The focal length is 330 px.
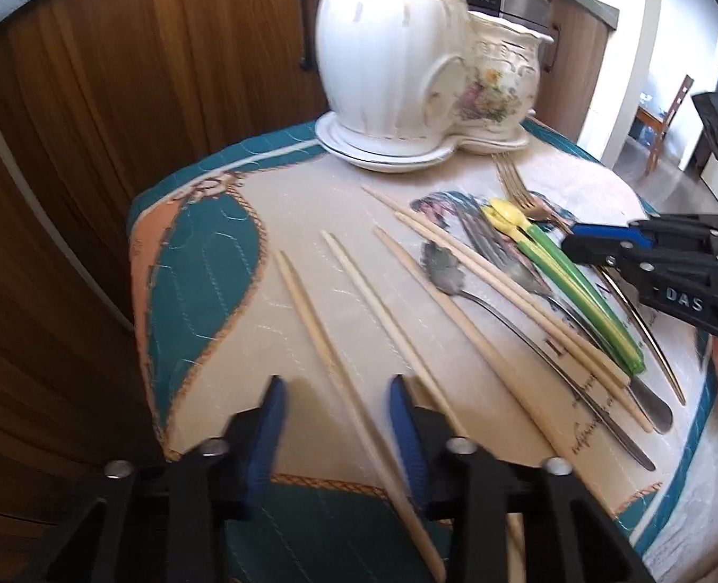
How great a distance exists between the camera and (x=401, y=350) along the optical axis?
139mm

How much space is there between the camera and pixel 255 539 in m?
0.086

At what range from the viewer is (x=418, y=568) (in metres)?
0.083

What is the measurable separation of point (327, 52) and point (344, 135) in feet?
0.195

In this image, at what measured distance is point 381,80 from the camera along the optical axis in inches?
5.94

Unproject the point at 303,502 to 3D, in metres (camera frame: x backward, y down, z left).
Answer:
(-0.097, 0.075, 0.019)

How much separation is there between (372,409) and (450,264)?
0.085 metres

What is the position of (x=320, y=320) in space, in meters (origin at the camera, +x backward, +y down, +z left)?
(-0.146, 0.013, 0.017)

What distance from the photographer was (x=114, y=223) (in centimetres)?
39.4

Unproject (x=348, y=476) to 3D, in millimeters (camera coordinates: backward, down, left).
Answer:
(-105, 67, 3)

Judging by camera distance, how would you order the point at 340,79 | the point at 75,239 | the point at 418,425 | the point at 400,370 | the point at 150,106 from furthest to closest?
the point at 75,239, the point at 150,106, the point at 340,79, the point at 400,370, the point at 418,425

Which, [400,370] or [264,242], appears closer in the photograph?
[400,370]

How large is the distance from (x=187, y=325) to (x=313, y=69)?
1.423 ft

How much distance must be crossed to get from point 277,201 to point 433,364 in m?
0.131

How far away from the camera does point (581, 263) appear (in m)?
0.170

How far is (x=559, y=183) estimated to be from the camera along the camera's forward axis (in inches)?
9.07

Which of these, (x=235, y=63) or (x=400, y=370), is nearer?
(x=400, y=370)

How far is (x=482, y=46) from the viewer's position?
0.514 feet

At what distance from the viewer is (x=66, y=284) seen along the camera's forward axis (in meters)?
0.336

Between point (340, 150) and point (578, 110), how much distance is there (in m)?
1.135

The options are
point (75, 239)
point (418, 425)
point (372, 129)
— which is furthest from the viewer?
point (75, 239)

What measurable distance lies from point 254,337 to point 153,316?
6.0cm

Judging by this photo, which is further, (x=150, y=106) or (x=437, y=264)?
(x=150, y=106)
